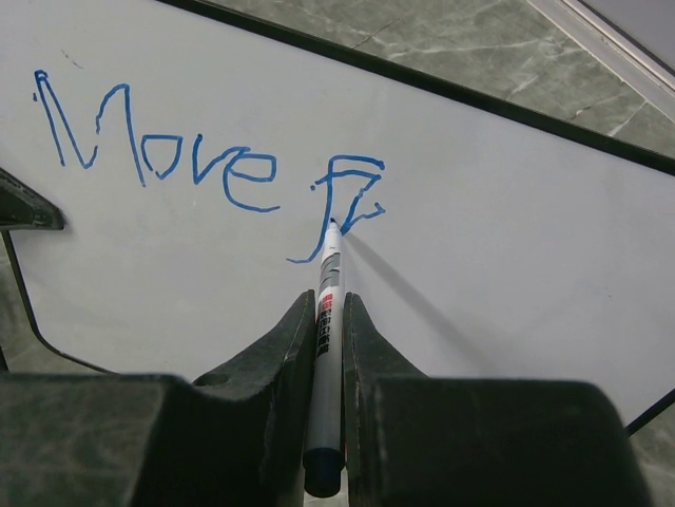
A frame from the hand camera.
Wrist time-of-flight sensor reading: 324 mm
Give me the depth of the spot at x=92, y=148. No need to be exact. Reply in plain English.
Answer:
Measured from the camera, the spot at x=92, y=148 is 0.22 metres away.
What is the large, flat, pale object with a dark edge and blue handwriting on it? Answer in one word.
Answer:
Whiteboard
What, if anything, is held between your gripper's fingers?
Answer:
Your gripper is holding a white marker with its tip at the blue writing.
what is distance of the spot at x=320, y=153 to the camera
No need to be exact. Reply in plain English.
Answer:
The estimated depth of the spot at x=320, y=153 from the camera is 0.19 metres.
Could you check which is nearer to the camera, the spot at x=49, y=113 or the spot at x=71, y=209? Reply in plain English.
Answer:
Depth-wise, of the spot at x=49, y=113 and the spot at x=71, y=209, the nearer is the spot at x=49, y=113.
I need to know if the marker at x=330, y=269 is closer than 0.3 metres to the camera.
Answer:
Yes
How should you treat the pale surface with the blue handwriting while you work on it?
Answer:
Press on it only lightly, and avoid rubbing the fresh blue lines so they don't smear.
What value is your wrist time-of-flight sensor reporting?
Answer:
324 mm
